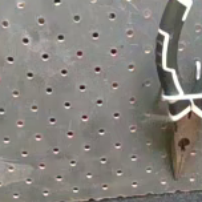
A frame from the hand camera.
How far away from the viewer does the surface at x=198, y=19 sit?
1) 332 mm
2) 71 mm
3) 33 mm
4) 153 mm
1
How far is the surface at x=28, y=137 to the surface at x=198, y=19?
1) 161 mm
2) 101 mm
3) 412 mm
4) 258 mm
1
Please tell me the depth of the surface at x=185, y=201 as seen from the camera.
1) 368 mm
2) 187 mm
1
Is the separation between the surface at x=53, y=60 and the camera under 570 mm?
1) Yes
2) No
1
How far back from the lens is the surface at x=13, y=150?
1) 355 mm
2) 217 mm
1
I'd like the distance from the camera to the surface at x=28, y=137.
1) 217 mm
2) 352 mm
2
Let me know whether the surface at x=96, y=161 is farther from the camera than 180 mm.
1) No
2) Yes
2
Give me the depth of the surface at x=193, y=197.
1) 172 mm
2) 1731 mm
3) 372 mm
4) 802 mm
3
